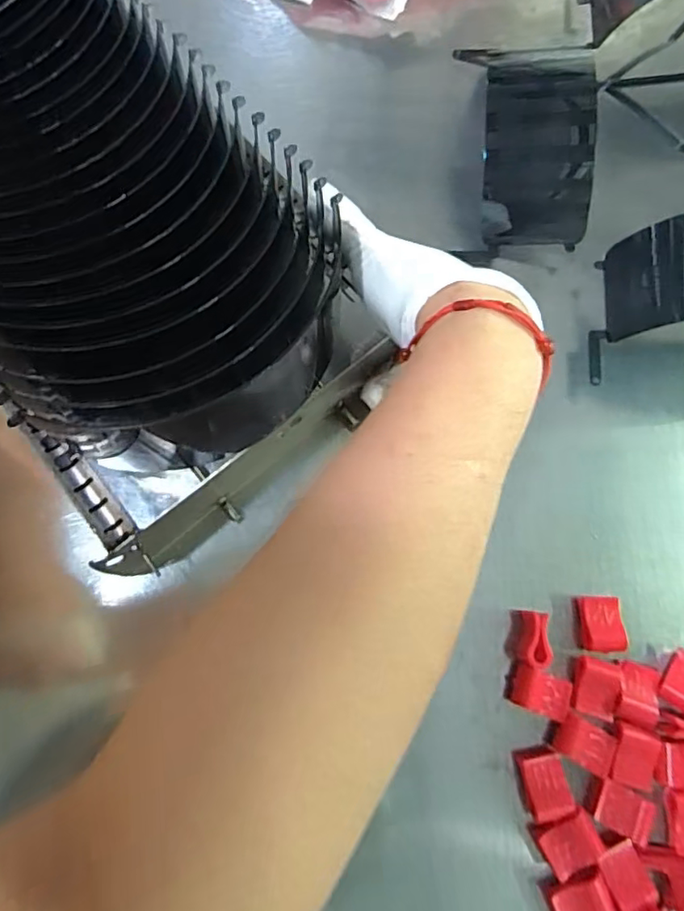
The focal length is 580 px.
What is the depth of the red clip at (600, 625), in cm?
30.9
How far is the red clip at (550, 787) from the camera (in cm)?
28.4
